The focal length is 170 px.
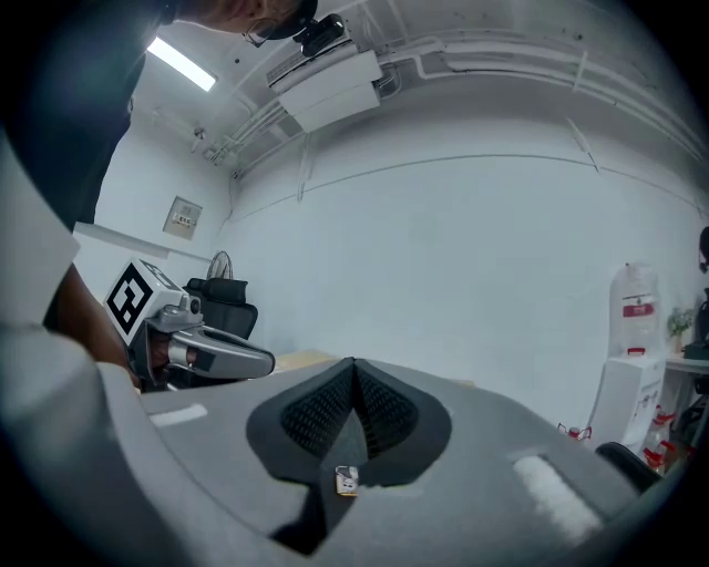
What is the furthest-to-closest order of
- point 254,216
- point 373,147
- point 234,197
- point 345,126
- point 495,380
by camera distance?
point 234,197, point 254,216, point 345,126, point 373,147, point 495,380

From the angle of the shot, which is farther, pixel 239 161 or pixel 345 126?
pixel 239 161

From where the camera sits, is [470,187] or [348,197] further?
[348,197]

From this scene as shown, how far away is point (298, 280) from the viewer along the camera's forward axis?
49.37 inches

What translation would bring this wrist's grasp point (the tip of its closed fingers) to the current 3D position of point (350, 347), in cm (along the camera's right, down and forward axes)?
(-1.4, 36.0, 85.6)

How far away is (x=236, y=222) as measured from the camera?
81.52 inches

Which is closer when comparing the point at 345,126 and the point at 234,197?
the point at 345,126

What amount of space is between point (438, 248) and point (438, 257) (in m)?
0.050

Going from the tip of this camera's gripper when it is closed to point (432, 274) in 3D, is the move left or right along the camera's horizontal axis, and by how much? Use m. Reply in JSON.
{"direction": "right", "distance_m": 0.414}

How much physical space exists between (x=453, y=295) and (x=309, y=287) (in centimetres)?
92.3

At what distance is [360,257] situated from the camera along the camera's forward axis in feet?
3.395

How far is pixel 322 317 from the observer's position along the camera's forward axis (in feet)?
3.576

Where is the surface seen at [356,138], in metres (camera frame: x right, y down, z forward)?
(0.019, -1.275, 1.265)

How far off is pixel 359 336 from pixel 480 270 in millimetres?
739

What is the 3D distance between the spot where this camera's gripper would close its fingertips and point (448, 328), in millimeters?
810

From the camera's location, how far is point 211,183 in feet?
6.203

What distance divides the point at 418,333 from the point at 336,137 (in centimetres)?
188.8

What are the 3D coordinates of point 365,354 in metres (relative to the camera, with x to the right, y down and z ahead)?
(0.063, 0.440, 0.912)

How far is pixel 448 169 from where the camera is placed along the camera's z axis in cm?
85.6

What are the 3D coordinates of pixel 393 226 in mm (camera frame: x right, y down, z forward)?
(239, -314, 965)

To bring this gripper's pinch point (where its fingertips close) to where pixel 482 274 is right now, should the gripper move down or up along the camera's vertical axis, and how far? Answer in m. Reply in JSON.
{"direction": "up", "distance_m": 0.075}

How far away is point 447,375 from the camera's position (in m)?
0.696

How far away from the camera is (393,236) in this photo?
0.956 meters

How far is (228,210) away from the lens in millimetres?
2212

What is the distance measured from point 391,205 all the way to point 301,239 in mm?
755

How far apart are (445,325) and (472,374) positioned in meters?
0.282

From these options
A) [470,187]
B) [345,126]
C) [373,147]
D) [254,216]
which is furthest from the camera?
[254,216]
